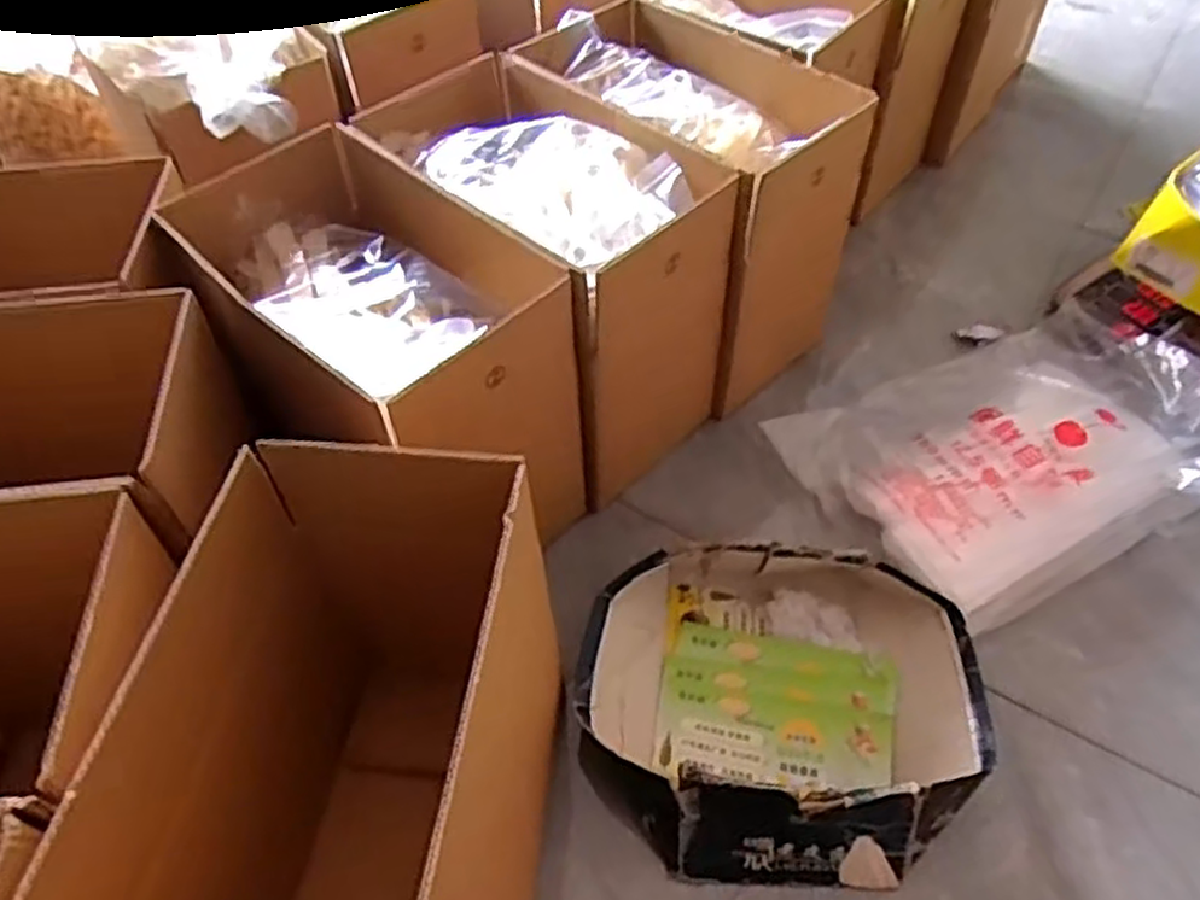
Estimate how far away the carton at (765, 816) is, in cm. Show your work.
Endpoints: (576, 715), (991, 717)
Physical size ≈ 36.9 cm
Size in pixels = √((991 - 576)² + (717 - 715)²) = 415 px
Focal length ≈ 890 px
Depth = focal length · physical size / size in pixels = 890 · 36.9 / 415 = 79.1 cm
